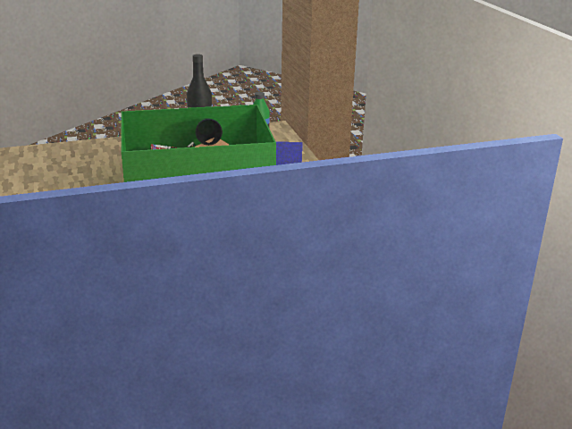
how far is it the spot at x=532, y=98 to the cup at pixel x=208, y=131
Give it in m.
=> 0.92 meters
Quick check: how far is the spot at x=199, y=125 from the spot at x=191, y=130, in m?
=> 0.05 meters
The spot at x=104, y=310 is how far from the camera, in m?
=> 1.04 meters
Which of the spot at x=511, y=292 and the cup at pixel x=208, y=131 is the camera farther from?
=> the cup at pixel x=208, y=131
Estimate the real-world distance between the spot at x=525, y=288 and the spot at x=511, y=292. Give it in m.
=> 0.03 meters
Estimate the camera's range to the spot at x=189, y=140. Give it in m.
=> 2.19 meters
